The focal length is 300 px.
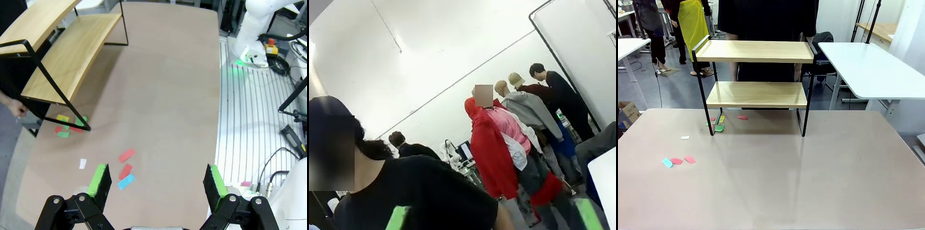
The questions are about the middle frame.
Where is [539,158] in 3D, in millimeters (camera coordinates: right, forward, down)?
(660, 2471, 368)

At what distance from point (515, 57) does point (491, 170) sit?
386.7cm

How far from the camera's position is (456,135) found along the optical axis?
6.285m

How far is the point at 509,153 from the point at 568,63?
172.9cm

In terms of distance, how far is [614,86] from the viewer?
131.71 inches

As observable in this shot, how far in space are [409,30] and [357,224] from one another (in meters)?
5.877

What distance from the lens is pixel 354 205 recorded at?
79.5 cm

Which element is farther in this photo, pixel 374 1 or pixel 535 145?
pixel 374 1

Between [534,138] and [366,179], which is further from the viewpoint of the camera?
[534,138]

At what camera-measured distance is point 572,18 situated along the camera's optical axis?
342.0 centimetres

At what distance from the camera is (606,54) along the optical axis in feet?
10.958

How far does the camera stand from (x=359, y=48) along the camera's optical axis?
254.86 inches

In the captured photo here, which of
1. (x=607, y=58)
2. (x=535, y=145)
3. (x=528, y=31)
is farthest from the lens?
(x=528, y=31)

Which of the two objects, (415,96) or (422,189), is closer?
(422,189)

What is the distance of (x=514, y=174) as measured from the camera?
2.389m

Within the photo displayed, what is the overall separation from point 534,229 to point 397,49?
4.685 m

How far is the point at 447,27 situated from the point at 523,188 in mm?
4373

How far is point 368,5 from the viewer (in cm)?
627.9

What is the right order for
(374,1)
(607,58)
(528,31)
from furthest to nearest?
(374,1) > (528,31) > (607,58)

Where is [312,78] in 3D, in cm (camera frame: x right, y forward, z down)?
(-383.9, 696.8, -94.4)

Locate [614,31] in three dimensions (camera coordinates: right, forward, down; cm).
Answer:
(186.9, 329.2, -106.1)

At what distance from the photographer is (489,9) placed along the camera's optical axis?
5847 mm

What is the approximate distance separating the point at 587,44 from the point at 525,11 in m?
2.651
